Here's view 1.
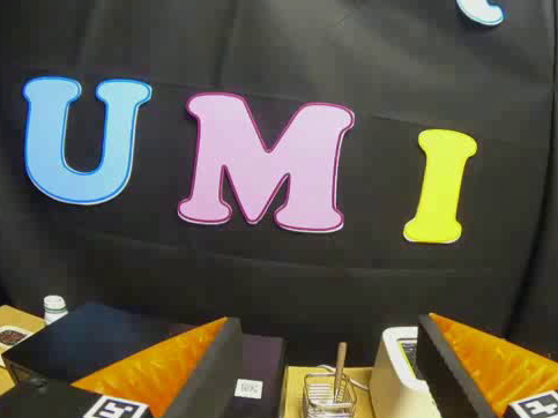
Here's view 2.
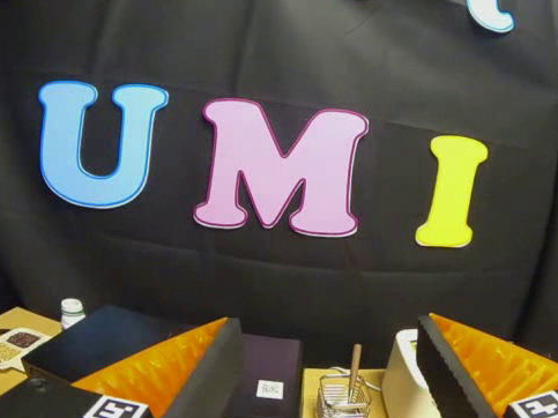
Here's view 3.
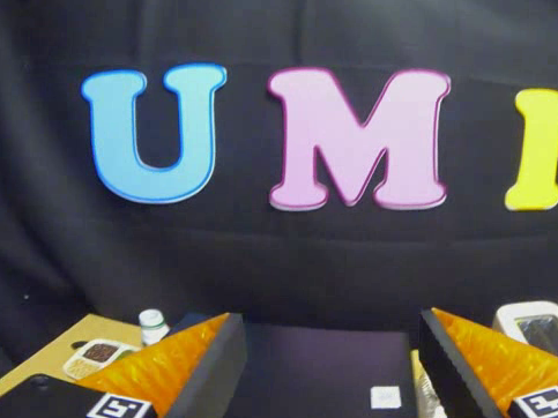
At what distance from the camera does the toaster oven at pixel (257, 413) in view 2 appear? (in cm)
34.5

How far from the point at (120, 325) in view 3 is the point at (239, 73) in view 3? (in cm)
72.0

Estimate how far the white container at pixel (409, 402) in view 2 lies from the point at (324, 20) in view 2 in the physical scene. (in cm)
87.7

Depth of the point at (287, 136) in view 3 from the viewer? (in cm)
75.1

